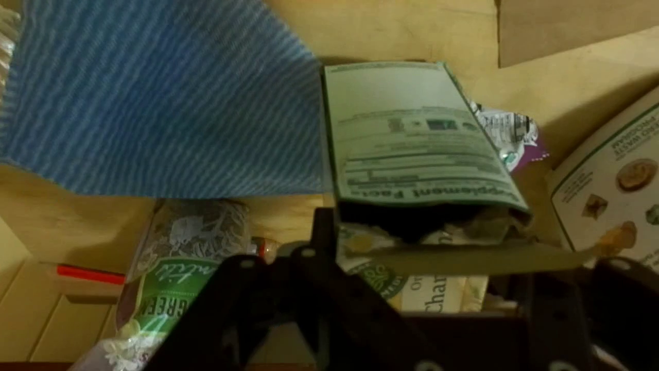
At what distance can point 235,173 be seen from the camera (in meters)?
0.302

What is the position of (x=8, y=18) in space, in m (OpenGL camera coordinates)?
(-0.201, 0.105, -0.235)

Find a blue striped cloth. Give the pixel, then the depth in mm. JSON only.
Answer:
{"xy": [169, 103], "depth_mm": 256}

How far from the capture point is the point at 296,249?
4.92 inches

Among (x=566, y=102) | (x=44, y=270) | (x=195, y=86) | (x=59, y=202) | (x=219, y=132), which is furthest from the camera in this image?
(x=44, y=270)

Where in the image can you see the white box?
[406, 134]

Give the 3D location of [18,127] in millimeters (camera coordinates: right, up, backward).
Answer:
(-179, 34, -216)

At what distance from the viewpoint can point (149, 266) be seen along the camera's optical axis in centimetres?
30.0

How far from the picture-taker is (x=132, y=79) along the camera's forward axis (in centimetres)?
23.6

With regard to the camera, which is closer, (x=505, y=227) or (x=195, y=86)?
(x=505, y=227)

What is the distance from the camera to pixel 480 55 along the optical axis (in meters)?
0.274

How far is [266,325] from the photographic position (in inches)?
4.60

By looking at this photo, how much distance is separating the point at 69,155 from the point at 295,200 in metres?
0.202

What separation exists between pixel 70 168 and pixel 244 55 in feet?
0.424

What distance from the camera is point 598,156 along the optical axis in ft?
1.017

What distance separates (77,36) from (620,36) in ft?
1.138

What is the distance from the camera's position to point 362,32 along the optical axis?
259 mm

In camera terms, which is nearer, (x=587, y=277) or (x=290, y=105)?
(x=587, y=277)

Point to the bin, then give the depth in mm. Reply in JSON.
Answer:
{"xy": [618, 206], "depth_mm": 281}

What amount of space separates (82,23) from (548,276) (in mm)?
252
